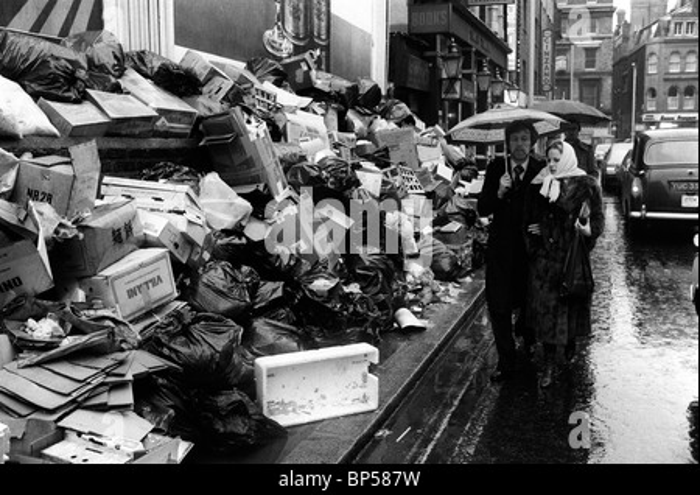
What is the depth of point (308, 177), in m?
6.883
